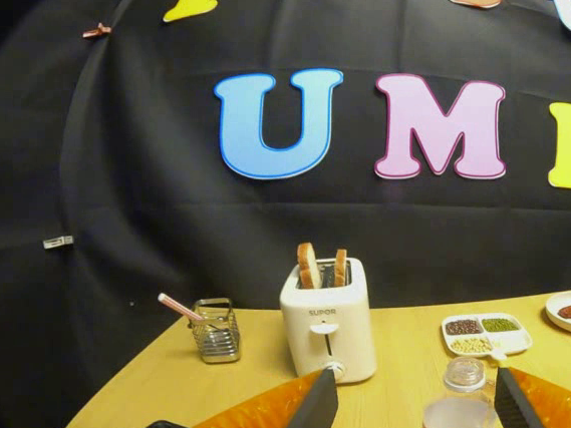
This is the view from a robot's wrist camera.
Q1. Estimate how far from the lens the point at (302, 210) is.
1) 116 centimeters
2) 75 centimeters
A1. 2

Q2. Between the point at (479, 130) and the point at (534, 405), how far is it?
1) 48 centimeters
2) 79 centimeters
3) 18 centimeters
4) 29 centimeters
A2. 2

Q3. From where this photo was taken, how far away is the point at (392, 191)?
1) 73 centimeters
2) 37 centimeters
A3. 1

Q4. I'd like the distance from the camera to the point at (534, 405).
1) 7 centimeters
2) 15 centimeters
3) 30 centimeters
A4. 1

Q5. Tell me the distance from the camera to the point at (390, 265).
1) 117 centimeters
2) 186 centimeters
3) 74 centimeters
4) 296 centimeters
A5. 3

